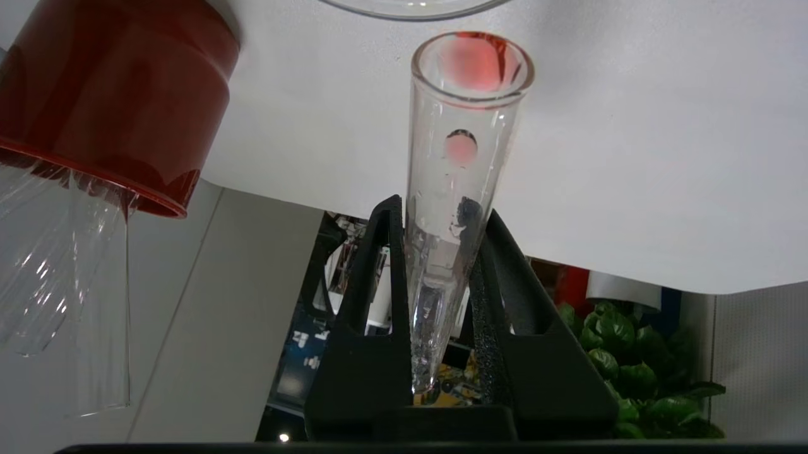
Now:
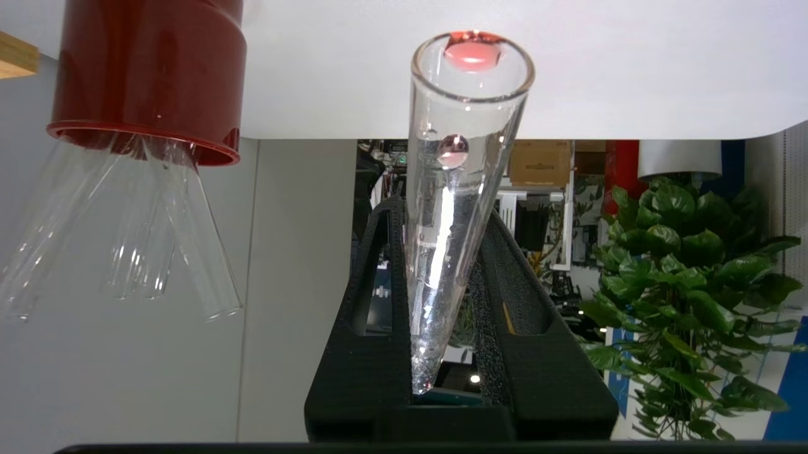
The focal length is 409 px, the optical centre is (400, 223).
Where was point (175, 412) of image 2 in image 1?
out of view
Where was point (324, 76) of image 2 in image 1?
[306, 145]
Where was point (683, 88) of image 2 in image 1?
[652, 237]
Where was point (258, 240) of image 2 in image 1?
[192, 291]
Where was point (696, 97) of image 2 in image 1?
[662, 247]
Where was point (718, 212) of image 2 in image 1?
[655, 347]
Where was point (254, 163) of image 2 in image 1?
[211, 209]
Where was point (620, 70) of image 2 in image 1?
[598, 207]
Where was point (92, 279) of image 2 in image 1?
out of view
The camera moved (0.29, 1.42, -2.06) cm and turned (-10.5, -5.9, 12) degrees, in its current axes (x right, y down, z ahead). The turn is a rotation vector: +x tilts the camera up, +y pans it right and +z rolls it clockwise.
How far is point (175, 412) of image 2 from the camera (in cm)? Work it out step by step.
In image 1: out of view, so can't triangulate
Depth by eye ≈ 47.0 cm
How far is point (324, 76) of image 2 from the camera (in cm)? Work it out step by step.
In image 1: (306, 145)
Lens distortion: small
Corrected for the turn = (306, 145) rotated by (10.5, 5.9, -12) degrees = (323, 85)
Disparity in y = 85 - 76 = 9 px, too small to triangulate
Depth by eye ≈ 32.7 cm
